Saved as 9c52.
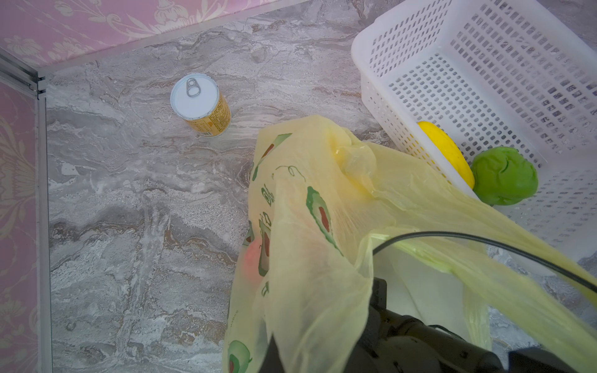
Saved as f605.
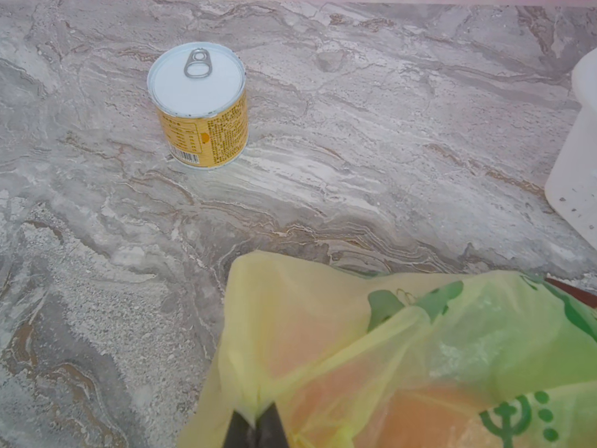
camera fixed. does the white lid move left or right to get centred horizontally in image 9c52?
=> right
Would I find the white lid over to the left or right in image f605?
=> left
